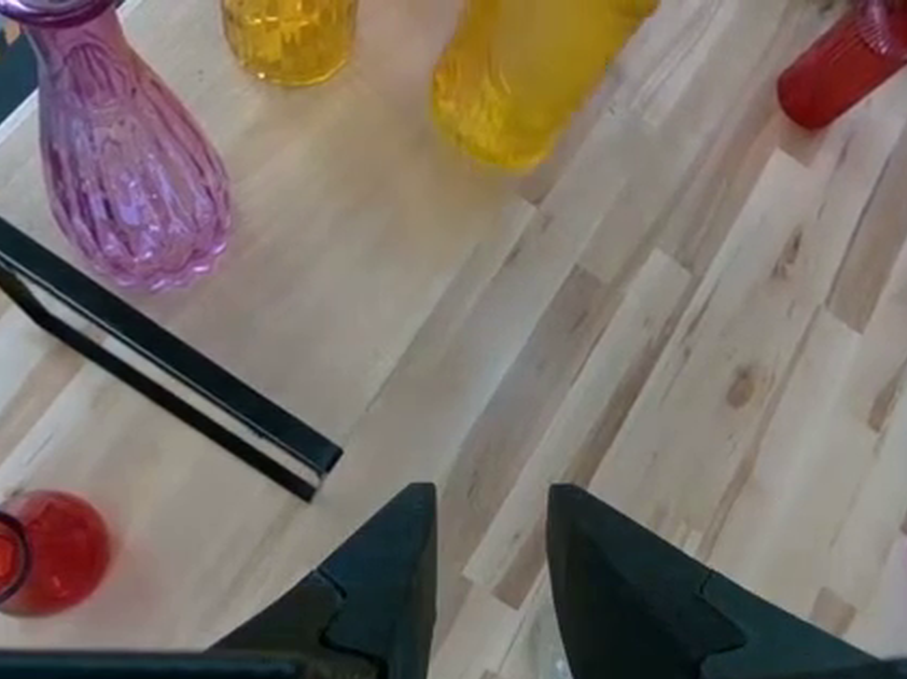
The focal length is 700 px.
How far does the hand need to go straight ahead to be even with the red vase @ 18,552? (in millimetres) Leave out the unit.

172

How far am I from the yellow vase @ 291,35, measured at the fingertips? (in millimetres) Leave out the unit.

271

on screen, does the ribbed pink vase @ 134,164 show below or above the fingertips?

Above.

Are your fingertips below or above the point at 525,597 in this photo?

Above.

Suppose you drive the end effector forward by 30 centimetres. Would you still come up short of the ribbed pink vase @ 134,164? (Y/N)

N.

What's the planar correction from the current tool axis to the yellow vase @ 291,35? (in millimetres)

left 74 / up 99

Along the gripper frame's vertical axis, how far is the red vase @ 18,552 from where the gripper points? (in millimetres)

down 118

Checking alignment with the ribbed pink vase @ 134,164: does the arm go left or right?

left

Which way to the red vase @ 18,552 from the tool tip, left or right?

left

